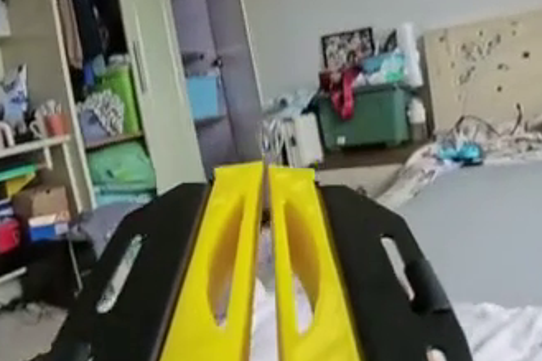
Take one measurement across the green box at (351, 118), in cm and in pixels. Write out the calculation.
Real size ~ 70.6 cm
Edges: (318, 121), (408, 114)
Size in pixels = sqrt((408 - 318)**2 + (121 - 114)**2) = 90 px
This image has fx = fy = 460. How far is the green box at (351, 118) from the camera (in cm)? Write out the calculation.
Distance from the camera = focal length * real size / size in pixels = 460 * 70.6 / 90 = 360.8 cm
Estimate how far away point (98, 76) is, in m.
3.46
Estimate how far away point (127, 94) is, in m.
3.44
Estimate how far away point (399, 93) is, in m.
3.31
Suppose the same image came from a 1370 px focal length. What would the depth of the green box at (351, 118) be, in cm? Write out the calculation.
Distance from the camera = focal length * real size / size in pixels = 1370 * 70.6 / 90 = 1074.7 cm
